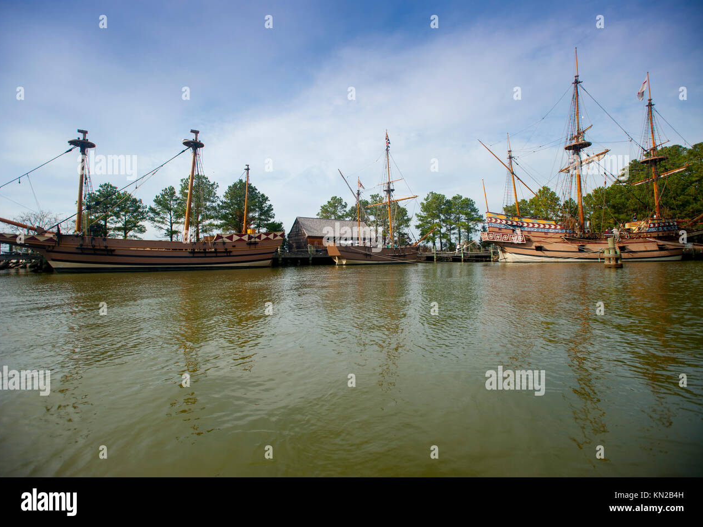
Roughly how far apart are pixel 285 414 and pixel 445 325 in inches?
234

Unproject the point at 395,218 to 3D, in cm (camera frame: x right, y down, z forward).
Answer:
(1066, -1089, 7391)

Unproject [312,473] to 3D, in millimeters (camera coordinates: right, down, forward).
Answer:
(-382, 2077, 2994)

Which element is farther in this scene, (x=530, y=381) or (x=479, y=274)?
(x=479, y=274)

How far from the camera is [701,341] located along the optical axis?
6.62 metres

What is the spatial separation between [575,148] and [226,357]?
55.1 metres

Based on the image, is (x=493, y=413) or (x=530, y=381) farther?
(x=530, y=381)

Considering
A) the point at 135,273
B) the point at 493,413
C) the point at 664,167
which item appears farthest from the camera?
the point at 664,167

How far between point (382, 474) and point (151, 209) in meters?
59.8

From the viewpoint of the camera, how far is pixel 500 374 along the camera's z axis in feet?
17.1

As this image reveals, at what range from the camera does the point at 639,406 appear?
4024 millimetres

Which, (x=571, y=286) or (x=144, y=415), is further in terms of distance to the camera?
(x=571, y=286)

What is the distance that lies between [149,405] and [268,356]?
2339 mm

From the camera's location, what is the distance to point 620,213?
175ft

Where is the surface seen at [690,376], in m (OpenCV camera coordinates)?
(5.49, 1.84, 4.89)

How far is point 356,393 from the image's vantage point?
468 cm

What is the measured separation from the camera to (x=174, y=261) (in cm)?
3731

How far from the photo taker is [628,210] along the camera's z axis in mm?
51869

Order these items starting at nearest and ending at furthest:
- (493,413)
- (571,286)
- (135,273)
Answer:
1. (493,413)
2. (571,286)
3. (135,273)

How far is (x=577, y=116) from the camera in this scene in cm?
4339

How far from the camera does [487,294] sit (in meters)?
14.4

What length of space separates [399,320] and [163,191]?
54941 millimetres

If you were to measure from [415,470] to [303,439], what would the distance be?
130cm
